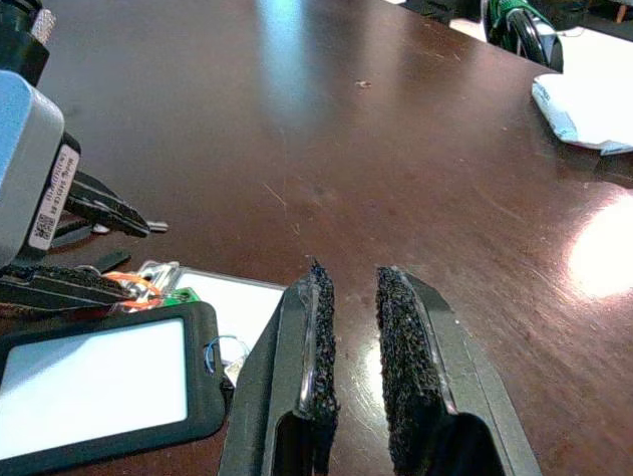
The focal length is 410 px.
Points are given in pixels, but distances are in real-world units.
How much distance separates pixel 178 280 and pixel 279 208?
89 mm

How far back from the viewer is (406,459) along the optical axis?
0.250ft

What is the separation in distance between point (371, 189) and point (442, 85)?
221mm

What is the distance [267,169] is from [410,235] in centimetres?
12.7

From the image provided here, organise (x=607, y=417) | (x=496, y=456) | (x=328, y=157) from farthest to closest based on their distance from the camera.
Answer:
1. (x=328, y=157)
2. (x=607, y=417)
3. (x=496, y=456)

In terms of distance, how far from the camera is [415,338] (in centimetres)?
8.1

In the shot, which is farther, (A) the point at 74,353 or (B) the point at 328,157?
(B) the point at 328,157

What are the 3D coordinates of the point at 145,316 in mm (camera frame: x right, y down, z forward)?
(-83, 38, 197)

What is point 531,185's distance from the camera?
31.3 centimetres

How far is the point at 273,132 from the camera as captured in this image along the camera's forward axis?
0.37 meters

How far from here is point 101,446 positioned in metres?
0.16

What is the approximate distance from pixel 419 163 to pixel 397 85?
0.16 metres

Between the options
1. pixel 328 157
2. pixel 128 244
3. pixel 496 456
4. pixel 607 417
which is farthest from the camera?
pixel 328 157

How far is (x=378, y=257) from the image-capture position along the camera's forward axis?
0.799 ft

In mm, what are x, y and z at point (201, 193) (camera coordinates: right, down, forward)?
(-83, -32, 292)

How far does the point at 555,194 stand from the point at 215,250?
0.25m

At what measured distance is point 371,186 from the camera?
12.11 inches

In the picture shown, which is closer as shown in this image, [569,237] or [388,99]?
[569,237]

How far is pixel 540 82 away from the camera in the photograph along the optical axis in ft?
1.31

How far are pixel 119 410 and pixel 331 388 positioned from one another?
133mm

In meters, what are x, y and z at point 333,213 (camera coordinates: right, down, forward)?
(0.012, -0.017, 0.279)

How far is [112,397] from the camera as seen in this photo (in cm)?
17.0

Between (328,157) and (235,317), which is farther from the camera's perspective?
(328,157)
